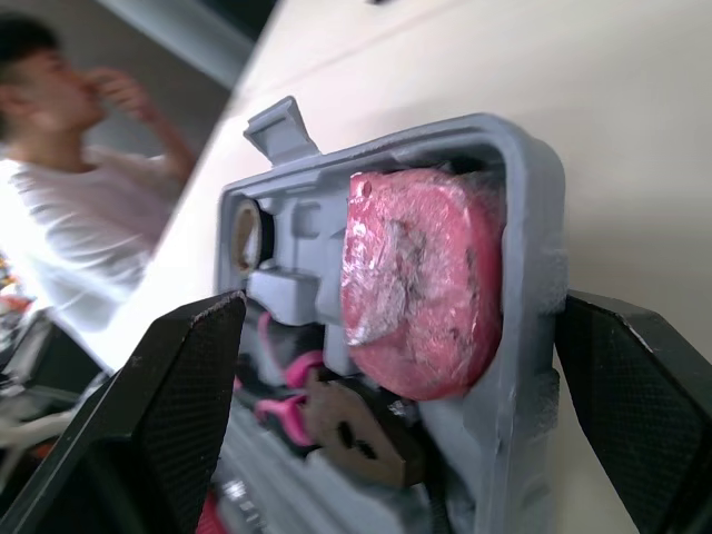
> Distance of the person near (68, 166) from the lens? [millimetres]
837mm
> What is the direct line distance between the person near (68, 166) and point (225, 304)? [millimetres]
936mm
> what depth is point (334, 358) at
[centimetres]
15cm
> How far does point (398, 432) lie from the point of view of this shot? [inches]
5in
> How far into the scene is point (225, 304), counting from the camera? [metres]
0.09m
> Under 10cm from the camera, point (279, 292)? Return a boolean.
False
